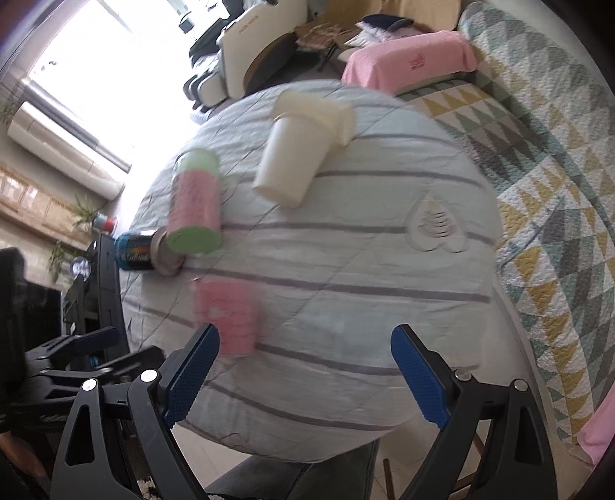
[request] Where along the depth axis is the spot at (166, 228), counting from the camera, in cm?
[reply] 25.9 cm
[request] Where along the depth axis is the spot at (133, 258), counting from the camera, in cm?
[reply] 25.3 cm
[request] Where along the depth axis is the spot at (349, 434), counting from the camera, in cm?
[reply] 17.6 cm
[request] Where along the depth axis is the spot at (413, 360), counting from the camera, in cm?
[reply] 9.0 cm
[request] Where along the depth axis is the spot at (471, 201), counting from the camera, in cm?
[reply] 19.7 cm
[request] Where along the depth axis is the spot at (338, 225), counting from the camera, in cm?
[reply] 23.4 cm
